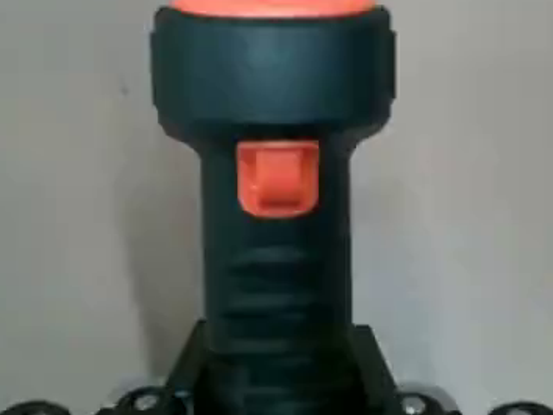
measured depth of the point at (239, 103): 0.108 metres
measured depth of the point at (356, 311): 0.232 metres
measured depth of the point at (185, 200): 0.220 metres
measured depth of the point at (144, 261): 0.226 metres
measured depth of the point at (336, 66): 0.107 metres
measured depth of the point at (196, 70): 0.109 metres
